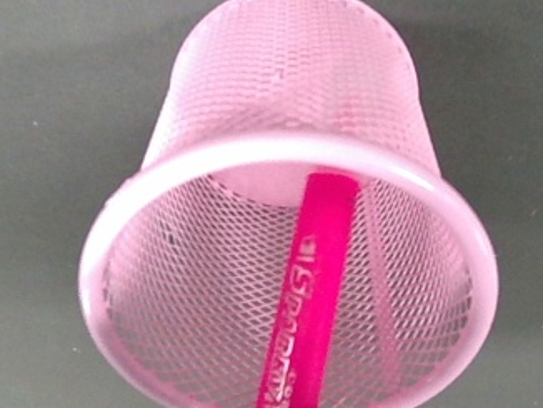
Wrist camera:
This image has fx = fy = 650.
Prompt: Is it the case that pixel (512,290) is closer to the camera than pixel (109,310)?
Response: no

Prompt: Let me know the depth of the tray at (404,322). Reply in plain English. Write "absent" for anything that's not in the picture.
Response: absent

